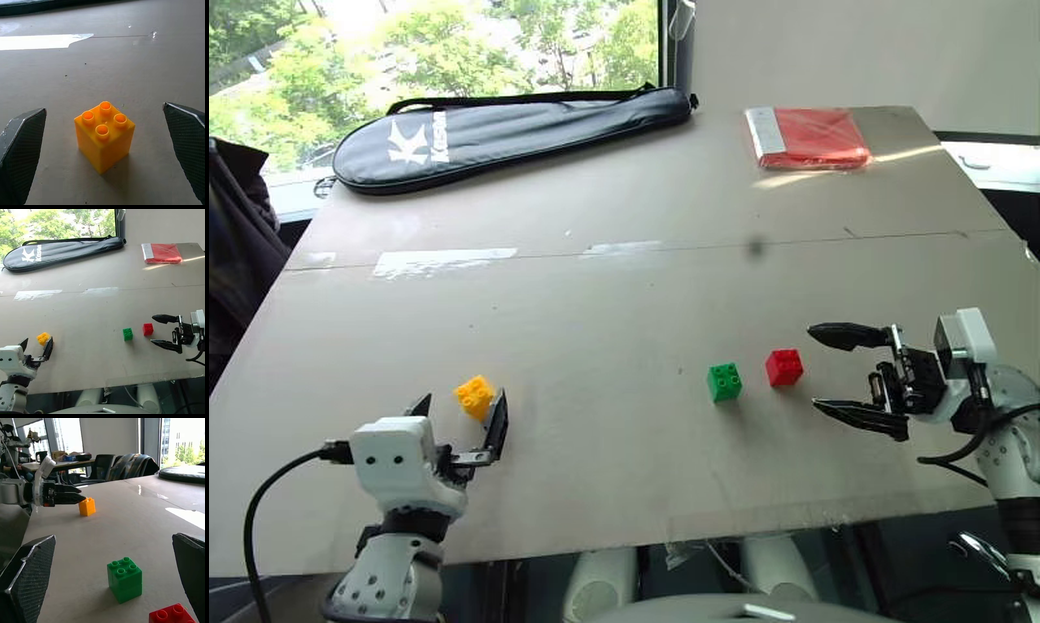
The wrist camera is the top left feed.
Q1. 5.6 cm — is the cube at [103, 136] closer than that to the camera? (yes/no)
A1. no

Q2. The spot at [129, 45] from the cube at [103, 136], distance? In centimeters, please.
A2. 24.2 cm

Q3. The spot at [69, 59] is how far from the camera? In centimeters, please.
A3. 27.2 cm

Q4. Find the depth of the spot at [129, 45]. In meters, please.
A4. 0.308 m

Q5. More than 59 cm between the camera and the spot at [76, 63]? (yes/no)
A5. no

